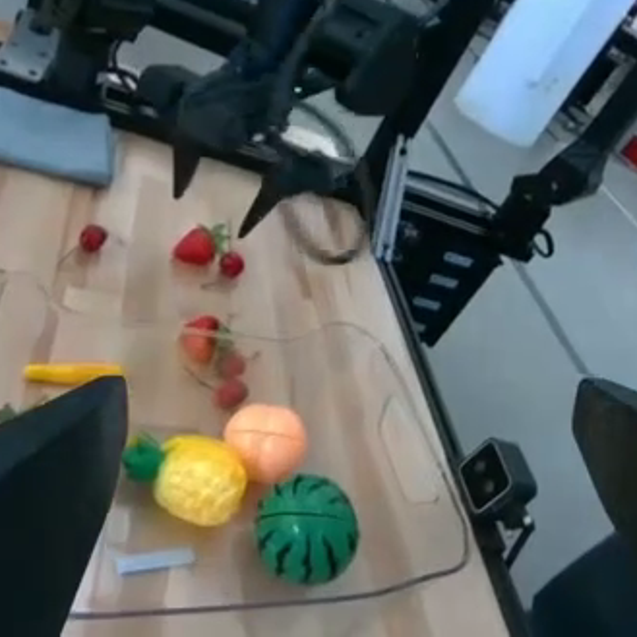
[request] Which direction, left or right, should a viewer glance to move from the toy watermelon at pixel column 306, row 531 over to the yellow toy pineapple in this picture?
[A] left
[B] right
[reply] [A] left
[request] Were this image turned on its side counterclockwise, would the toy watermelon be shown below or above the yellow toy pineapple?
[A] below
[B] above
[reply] [B] above
